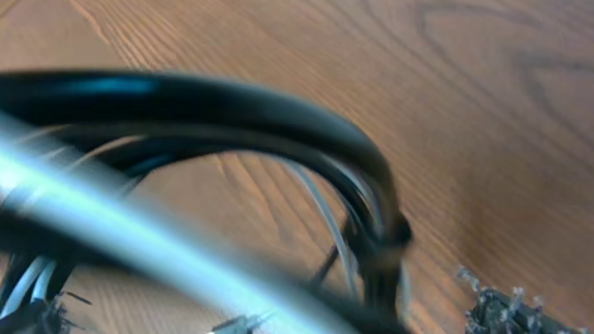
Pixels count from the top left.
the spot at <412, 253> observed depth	32.5 cm
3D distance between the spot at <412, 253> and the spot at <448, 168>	7.7 cm
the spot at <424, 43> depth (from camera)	40.5 cm
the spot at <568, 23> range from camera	37.3 cm
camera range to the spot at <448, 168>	34.6 cm
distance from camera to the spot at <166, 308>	36.2 cm
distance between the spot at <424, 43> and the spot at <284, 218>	21.1 cm
